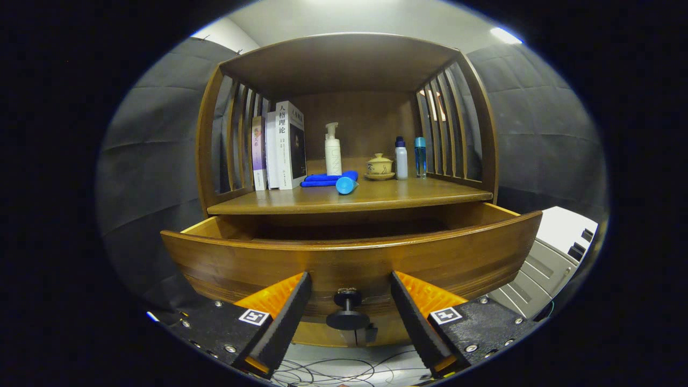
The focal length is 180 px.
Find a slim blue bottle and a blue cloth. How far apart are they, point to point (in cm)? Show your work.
Slim blue bottle: pixel (421, 163), depth ≈ 49.6 cm
Blue cloth: pixel (316, 180), depth ≈ 44.8 cm
Difference in the image plane ≈ 31.6 cm
Depth difference = 49.6 - 44.8 = 4.8 cm
Straight-line distance = sqrt(difference in the image plane^2 + depth difference^2) = sqrt(31.6^2 + 4.8^2) = 32.0 cm
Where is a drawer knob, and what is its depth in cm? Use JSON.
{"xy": [345, 320], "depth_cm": 10.4}
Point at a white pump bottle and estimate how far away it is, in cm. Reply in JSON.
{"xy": [333, 152], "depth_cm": 46.8}
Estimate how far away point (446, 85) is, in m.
0.326
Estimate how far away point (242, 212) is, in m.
0.256
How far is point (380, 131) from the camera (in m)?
0.556
